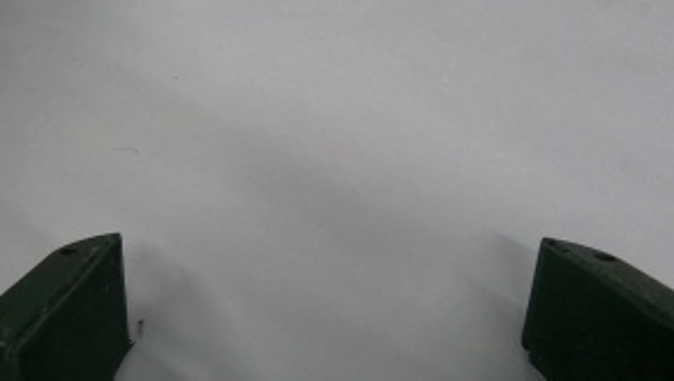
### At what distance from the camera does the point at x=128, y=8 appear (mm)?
150 millimetres

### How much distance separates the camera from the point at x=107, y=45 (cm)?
14.2 centimetres

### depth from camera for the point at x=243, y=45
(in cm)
14.6 centimetres

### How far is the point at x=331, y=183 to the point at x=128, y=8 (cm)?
8.6 centimetres

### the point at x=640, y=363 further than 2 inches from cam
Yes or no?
yes

